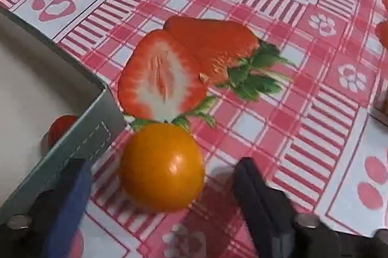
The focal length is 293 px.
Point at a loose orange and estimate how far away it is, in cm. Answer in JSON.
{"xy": [162, 166], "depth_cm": 10.1}
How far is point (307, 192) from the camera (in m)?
0.114
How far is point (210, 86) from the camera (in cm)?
15.0
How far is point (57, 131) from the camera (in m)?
0.126
